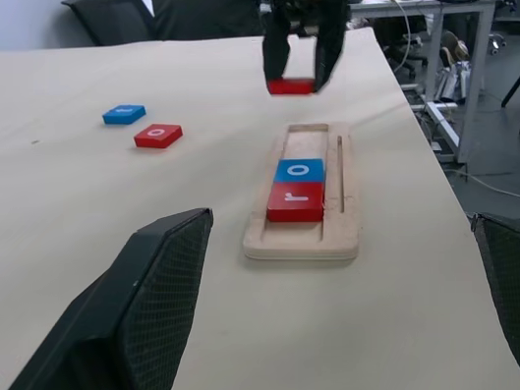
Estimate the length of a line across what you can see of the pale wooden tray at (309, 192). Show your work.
Actual size ≈ 5.7 cm
Edge pixels: (260, 192), (356, 192)
Apparent size = 356 − 260 = 96 px
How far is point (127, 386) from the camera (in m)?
0.061
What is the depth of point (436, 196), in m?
0.232
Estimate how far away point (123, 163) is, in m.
0.292
